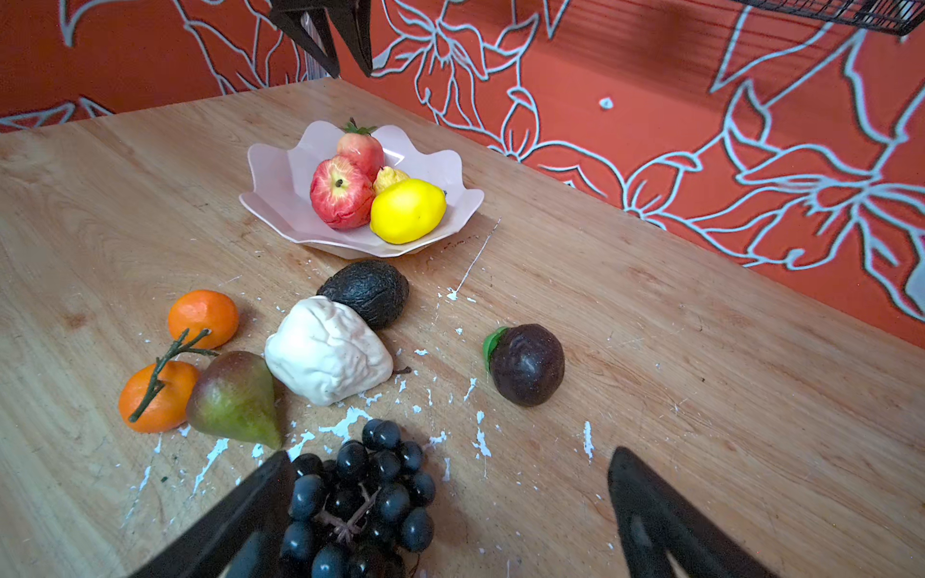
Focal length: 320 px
> If I rotate the picture 90 degrees clockwise, is the gripper above or below the red apple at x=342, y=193?
Below
> If the gripper pulled the red apple sideways toward itself, which way would the red apple slide, left or right, from the camera's view?
Right
